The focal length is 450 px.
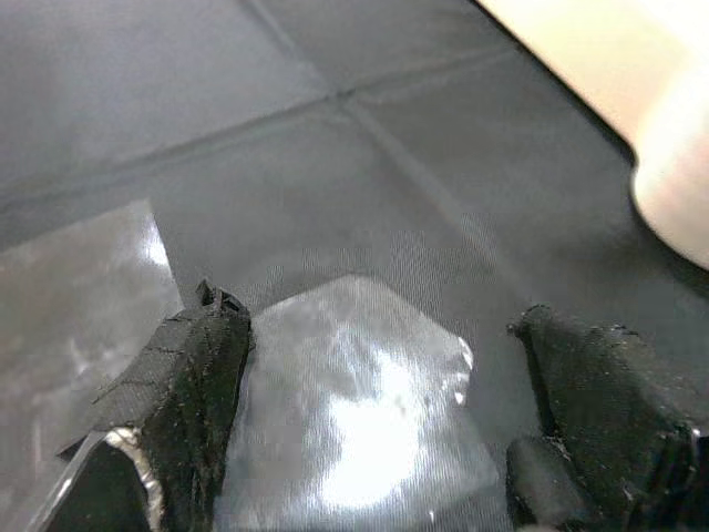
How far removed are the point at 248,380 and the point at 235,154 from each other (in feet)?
0.30

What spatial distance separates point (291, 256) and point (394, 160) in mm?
55

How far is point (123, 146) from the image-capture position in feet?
0.54

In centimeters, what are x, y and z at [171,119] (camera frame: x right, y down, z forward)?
(-7.2, -5.7, 17.2)

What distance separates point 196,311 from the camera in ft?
0.28

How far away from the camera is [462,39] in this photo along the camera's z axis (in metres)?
0.20

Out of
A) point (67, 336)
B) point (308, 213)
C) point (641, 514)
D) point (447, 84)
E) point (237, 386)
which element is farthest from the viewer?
point (447, 84)

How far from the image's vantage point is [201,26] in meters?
0.21

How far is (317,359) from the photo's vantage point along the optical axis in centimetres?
10.6

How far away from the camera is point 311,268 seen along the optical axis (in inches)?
5.15

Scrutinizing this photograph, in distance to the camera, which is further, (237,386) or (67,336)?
(67,336)

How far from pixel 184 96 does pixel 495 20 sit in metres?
0.14

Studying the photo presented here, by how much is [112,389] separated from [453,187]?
120 millimetres

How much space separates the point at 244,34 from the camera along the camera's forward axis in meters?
0.20

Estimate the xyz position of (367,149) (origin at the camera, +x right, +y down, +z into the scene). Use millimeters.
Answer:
(3, -43, 166)

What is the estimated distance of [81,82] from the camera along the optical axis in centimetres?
18.2

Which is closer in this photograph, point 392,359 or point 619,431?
point 619,431

